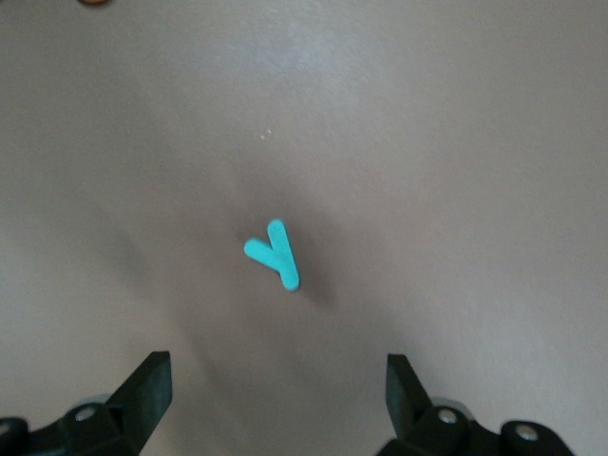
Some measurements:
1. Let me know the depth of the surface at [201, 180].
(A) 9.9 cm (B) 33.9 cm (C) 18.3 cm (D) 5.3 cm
C
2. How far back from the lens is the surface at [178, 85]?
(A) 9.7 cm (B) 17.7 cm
B
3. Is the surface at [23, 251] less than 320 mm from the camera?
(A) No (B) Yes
B
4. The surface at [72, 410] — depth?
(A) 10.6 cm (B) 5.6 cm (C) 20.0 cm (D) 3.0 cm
A
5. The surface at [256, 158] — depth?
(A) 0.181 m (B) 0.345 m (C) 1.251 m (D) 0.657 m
A
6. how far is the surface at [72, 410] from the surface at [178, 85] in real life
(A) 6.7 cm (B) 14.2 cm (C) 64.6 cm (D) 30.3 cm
B
